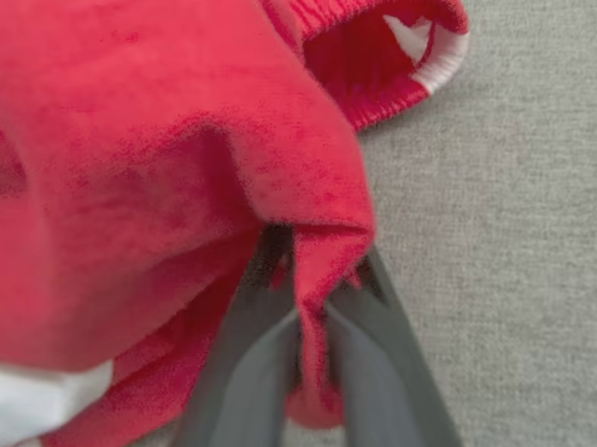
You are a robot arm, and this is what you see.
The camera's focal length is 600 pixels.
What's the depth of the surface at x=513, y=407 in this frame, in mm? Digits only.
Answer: 129
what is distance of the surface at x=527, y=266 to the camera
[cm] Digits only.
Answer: 14.7
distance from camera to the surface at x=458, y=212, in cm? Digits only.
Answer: 15.9
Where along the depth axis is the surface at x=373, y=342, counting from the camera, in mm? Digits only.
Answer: 72
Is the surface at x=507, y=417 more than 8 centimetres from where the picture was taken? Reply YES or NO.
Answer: YES
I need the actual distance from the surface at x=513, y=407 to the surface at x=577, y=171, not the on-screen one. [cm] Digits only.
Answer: 6.7
